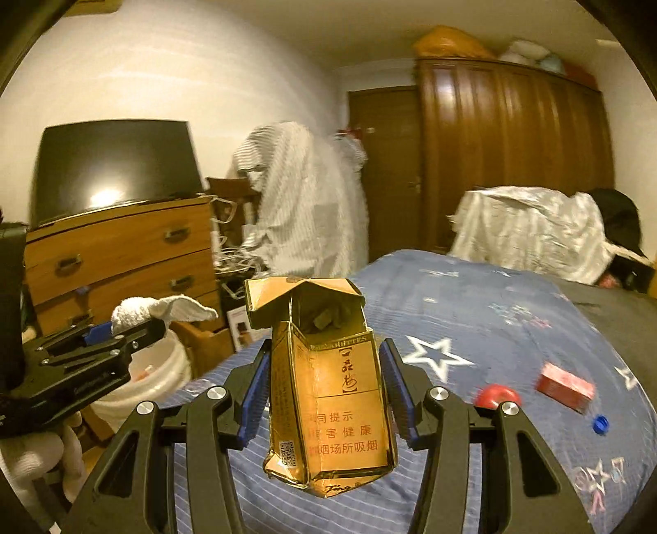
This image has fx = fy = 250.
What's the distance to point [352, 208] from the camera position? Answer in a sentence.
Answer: It's 2072 mm away.
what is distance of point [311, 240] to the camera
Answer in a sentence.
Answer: Its depth is about 1458 mm.
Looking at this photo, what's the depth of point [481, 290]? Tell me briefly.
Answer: 764 mm from the camera.
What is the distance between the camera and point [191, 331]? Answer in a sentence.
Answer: It's about 479 mm away.
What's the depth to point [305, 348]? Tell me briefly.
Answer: 115 mm from the camera.
